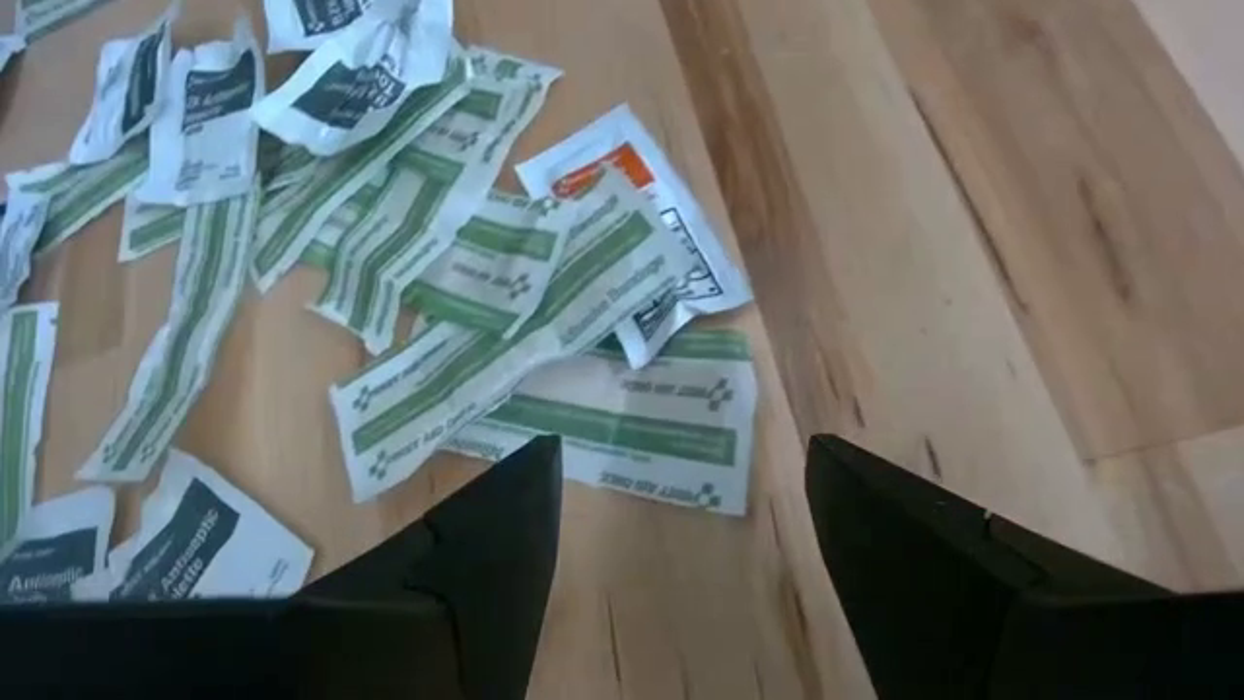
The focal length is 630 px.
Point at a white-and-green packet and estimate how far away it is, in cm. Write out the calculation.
Location: (208, 279)
Endpoints: (119, 481), (239, 196)
Span in pixels = sqrt((239 - 119)^2 + (481 - 196)^2) = 309 px
Actual span ≈ 8.3 cm
Distance = focal length * actual span / span in pixels = 630 * 8.3 / 309 = 16.9 cm
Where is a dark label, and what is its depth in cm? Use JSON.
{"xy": [170, 564], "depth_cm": 15.5}
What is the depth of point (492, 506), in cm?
7.7
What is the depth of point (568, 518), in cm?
13.1
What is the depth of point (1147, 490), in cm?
10.2
